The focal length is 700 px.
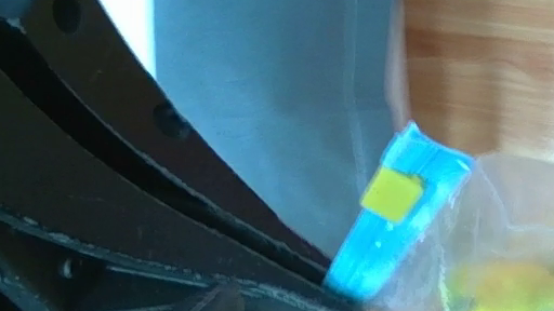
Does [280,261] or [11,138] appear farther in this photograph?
[280,261]

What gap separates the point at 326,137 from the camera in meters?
0.320

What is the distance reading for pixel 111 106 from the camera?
15.3 centimetres

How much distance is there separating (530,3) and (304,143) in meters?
0.134

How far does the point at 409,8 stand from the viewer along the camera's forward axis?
0.388m

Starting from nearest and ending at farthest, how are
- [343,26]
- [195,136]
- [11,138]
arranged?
[11,138] < [195,136] < [343,26]

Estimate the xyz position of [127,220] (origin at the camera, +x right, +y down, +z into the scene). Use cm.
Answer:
(-3.0, 1.4, 15.2)

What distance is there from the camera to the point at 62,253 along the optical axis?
0.173 m

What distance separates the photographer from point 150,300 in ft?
0.576

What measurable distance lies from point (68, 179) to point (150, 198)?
0.064 feet

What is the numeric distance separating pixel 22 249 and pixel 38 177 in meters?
0.028

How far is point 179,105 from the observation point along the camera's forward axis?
31.6 cm

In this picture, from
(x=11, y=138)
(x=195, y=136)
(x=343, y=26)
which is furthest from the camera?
(x=343, y=26)

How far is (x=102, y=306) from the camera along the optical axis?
0.180 meters

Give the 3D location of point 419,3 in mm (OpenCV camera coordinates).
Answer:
(79, -83, 383)

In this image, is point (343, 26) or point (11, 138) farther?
point (343, 26)

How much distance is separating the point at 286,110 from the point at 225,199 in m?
0.149

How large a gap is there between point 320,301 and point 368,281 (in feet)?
0.043

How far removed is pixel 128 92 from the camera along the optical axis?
0.513 feet

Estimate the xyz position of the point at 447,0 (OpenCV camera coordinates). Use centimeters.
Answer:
(9.2, -8.3, 37.0)

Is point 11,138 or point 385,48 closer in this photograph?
point 11,138

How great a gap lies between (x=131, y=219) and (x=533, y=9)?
25.5 cm

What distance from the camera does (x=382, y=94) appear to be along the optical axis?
0.331 metres
